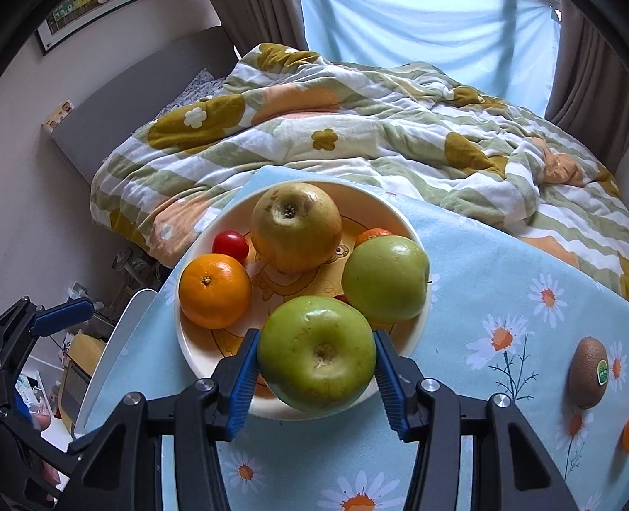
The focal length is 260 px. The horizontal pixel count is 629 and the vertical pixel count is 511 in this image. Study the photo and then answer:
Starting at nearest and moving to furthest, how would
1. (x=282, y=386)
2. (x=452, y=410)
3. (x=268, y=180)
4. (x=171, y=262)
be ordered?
(x=452, y=410)
(x=282, y=386)
(x=268, y=180)
(x=171, y=262)

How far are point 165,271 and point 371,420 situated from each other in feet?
3.37

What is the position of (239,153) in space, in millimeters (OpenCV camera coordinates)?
(-202, -279, 631)

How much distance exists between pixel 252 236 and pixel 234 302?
0.172 ft

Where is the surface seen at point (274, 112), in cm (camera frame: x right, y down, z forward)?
(-11.9, -43.3, 67.5)

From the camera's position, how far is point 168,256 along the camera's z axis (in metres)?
0.57

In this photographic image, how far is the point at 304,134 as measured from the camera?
60.3 cm

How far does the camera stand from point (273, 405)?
13.8 centimetres

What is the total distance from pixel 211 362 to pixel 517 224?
54.8 cm

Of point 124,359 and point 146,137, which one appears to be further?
point 146,137

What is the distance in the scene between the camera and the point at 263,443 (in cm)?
15.0

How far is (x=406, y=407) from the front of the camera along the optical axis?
6.6 centimetres

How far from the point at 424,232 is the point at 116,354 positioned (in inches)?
12.81

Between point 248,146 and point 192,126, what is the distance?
246mm

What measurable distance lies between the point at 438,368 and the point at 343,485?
113mm

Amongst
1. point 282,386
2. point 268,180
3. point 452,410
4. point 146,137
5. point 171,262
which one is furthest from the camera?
point 146,137

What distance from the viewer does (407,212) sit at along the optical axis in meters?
0.24

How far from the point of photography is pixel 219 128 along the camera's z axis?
0.69 metres

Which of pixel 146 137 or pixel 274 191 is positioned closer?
pixel 274 191

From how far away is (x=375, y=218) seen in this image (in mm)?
210

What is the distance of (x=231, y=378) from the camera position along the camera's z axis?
79 mm

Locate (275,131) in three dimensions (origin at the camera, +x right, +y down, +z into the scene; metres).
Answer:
(-0.104, -0.334, 0.622)

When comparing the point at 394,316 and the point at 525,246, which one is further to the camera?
the point at 525,246
